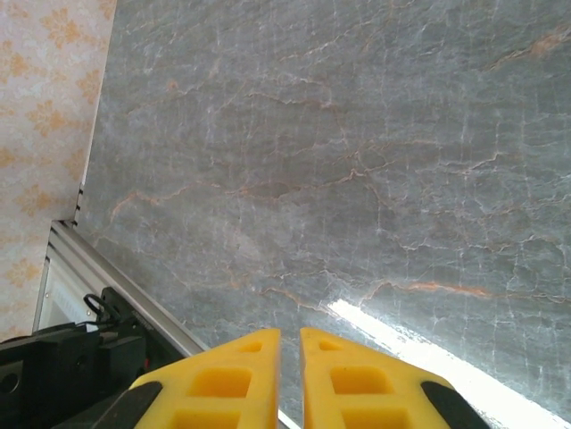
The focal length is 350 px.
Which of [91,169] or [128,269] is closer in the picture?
[128,269]

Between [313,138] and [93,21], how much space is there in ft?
1.597

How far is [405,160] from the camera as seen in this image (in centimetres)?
27.2

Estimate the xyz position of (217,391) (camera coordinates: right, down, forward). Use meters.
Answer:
(-0.015, 0.037, 0.071)

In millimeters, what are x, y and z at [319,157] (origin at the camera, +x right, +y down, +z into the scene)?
(28, -49, 315)

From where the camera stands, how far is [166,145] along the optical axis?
44.2 cm

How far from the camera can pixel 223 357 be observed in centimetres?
7.2

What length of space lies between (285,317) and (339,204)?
12.4cm

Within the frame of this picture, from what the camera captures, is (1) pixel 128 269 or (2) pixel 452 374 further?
(1) pixel 128 269

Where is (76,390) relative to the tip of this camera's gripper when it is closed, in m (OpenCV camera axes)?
(-0.086, 0.037, 0.046)

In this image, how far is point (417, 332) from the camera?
0.878 ft

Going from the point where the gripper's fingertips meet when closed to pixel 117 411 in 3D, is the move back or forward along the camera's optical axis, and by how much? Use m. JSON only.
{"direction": "back", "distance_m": 0.038}

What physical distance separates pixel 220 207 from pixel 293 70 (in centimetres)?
16.2

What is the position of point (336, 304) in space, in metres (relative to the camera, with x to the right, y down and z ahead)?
(0.042, 0.082, 0.307)

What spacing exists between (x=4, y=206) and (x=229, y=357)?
67.2 cm

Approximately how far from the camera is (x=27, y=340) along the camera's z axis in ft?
0.420

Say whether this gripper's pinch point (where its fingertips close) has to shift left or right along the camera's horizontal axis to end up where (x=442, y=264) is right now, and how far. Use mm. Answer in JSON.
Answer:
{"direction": "right", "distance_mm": 113}

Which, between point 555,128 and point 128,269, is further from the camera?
point 128,269

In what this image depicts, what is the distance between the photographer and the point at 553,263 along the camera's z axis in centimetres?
22.0

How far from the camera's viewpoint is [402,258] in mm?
274

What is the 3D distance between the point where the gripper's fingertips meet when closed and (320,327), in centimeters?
23.6

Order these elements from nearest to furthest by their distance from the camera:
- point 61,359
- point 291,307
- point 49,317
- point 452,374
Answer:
point 61,359 → point 452,374 → point 291,307 → point 49,317

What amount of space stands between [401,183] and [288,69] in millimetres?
157

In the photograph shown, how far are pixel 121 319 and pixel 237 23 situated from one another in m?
0.395

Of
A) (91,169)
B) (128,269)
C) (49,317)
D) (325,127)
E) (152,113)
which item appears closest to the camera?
(325,127)

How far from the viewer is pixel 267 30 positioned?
0.349m

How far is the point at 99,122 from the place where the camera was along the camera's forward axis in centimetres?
53.6
